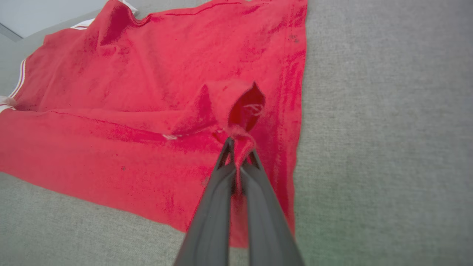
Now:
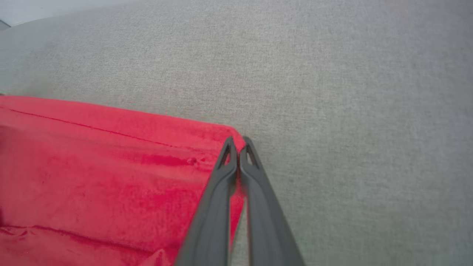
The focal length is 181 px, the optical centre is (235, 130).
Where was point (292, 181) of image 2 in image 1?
[332, 117]
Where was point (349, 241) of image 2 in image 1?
[418, 179]
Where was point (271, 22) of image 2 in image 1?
out of view
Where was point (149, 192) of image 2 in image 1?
[164, 147]
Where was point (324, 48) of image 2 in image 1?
out of view
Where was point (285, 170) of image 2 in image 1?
[322, 108]
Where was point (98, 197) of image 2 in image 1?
[106, 160]
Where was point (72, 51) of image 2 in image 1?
hidden
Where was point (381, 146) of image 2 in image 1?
[432, 71]
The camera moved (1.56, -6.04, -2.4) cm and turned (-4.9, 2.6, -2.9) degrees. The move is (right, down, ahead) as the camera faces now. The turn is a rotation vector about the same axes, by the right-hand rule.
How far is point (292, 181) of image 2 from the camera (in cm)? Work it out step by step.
Match in image 1: (332, 117)
Lens distortion: small
Without the rotation = (332, 117) rotated by (4.9, -2.6, 2.9) degrees = (323, 106)
Parallax in y = 106 - 181 = -75 px
Pixels from centre = 106 - 130 = -24 px
Depth = (focal length * move down - pixels from centre * move ahead) / parallax = (181 * (-6.04) - (-24) * (-2.4)) / (-75) = (-1093.24 - 57.6) / (-75) = -1150.84 / (-75) = 15.3 cm
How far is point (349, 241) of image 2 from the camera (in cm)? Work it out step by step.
Match in image 1: (418, 179)
Lens distortion: too large to triangulate
Depth by eye ≈ 13.5 cm
